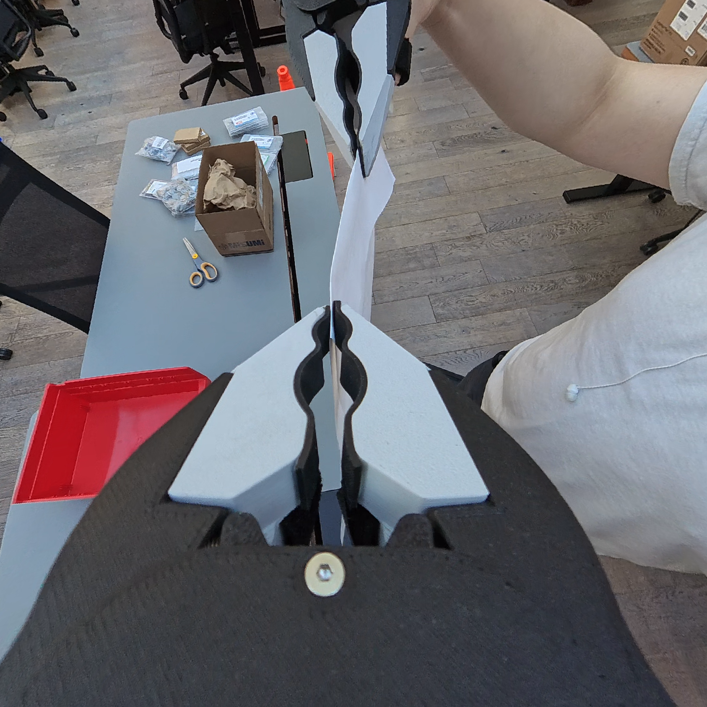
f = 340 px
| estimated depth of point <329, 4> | 222 millimetres |
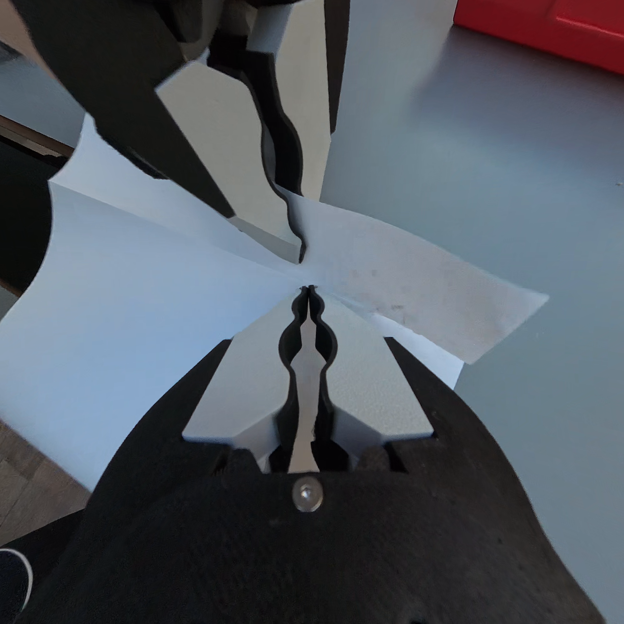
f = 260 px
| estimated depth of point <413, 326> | 144 millimetres |
